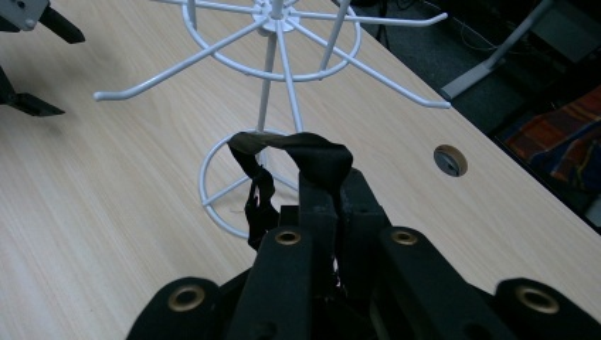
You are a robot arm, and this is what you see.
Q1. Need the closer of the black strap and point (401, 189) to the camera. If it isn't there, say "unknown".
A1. Should be the black strap.

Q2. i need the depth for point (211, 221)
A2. Roughly 31.6 cm.

